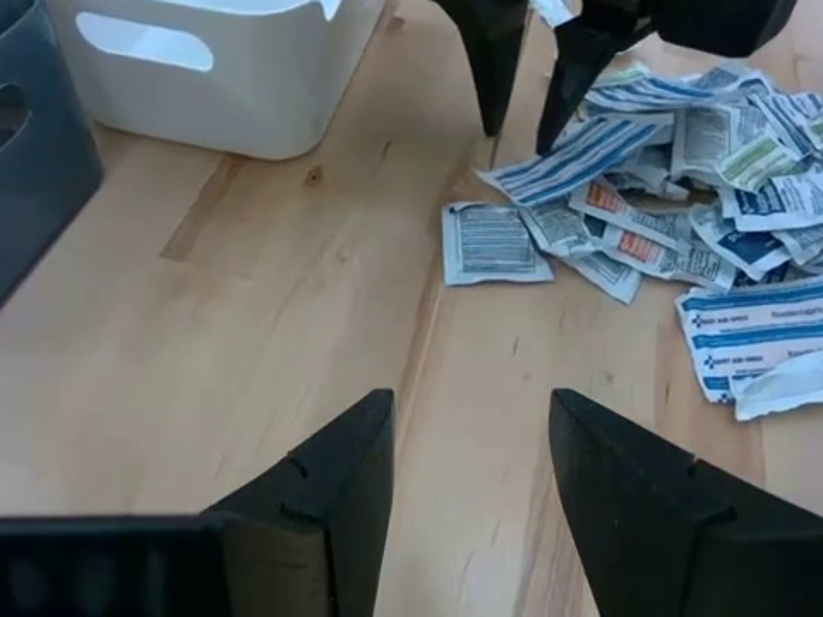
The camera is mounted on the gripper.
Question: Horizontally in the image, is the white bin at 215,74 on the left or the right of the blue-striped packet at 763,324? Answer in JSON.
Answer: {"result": "left"}

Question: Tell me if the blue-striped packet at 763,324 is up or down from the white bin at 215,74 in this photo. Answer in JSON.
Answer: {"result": "down"}

